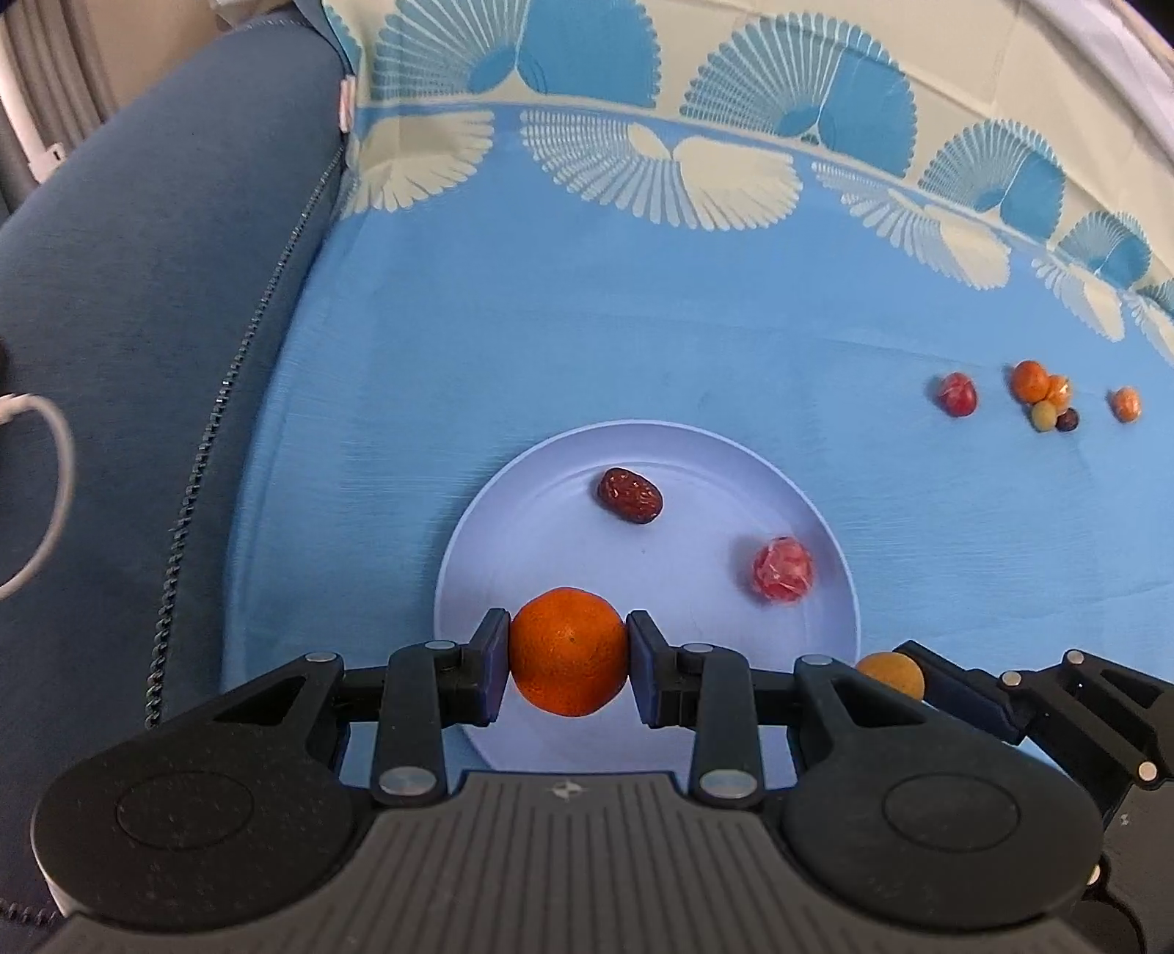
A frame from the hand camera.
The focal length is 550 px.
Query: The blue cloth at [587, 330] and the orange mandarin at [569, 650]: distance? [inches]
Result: approx. 9.7 inches
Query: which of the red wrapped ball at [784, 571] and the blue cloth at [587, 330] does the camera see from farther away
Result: the blue cloth
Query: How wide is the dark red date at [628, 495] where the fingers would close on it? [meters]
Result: approx. 0.023 meters
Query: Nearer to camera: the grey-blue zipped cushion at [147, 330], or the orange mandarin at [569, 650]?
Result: the orange mandarin
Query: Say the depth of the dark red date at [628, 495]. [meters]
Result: approx. 0.260 meters
